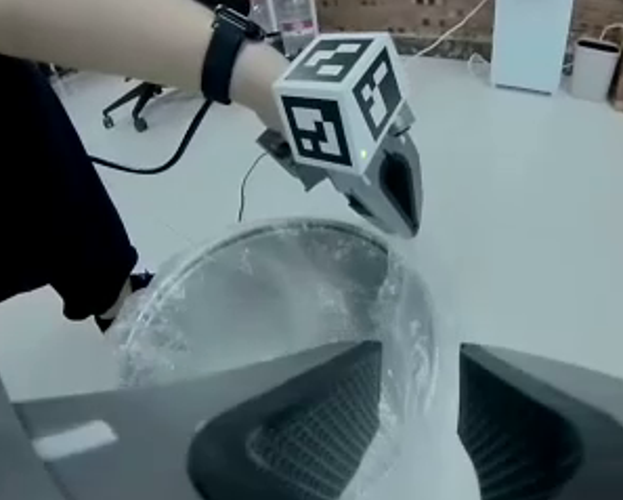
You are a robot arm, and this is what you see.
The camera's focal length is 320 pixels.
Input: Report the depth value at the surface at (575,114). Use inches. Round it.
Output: 32
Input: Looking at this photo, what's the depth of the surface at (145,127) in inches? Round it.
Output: 59
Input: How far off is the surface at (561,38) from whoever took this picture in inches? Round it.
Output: 30
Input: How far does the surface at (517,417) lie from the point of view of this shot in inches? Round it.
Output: 3
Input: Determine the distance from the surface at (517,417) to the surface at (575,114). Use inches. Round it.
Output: 51
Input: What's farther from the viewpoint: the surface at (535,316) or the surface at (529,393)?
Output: surface at (535,316)
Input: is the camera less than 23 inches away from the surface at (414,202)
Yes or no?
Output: yes
